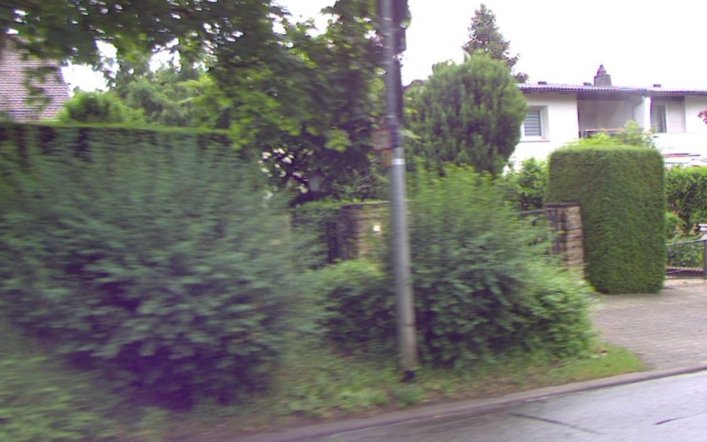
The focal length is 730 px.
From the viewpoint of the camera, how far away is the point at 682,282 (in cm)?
1495

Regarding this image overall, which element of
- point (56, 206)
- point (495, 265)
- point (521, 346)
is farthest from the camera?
point (521, 346)

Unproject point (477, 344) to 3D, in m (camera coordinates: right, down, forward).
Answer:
(1.18, 1.14, 7.21)

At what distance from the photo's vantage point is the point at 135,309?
16.6 ft

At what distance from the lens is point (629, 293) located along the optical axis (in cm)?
1321

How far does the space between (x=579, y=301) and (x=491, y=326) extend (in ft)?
4.48

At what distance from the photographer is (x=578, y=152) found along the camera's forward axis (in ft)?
45.1

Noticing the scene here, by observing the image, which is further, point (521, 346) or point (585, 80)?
point (585, 80)

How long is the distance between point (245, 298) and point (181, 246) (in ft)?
2.42

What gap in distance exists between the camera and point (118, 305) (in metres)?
5.77

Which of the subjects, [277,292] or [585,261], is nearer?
[277,292]

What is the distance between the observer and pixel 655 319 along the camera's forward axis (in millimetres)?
10775

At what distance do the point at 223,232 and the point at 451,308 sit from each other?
8.29 ft

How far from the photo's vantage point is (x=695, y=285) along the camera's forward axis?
14416 mm

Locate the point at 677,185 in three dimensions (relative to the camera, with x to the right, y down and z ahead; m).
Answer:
(11.69, -1.27, 27.67)

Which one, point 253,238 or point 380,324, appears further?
point 380,324

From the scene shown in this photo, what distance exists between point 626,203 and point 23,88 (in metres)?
10.7

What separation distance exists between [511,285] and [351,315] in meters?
1.96

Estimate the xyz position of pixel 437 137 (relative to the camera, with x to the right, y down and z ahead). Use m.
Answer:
(1.84, -1.79, 16.57)

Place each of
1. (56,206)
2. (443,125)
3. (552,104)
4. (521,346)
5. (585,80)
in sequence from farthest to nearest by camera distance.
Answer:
(585,80)
(552,104)
(443,125)
(521,346)
(56,206)

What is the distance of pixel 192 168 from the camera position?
6.24 meters

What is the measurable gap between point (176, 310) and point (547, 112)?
2426cm

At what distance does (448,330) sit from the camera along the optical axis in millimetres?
7637
